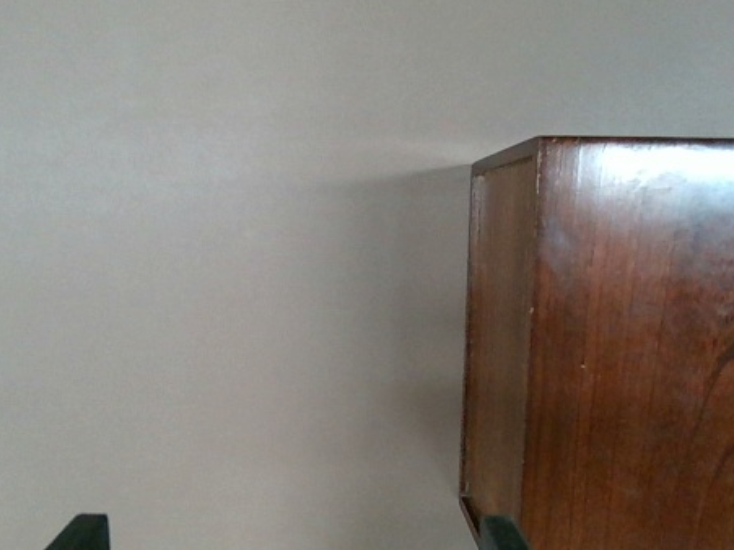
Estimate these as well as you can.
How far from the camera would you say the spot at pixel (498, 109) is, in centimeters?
62.2 cm
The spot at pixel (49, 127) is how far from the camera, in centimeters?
60.7 cm
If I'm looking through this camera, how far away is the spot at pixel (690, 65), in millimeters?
626 mm
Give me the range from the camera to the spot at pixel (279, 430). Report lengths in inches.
25.2 in
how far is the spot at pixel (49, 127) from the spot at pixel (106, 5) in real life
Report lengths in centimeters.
12.8 cm
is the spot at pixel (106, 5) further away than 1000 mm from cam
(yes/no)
no
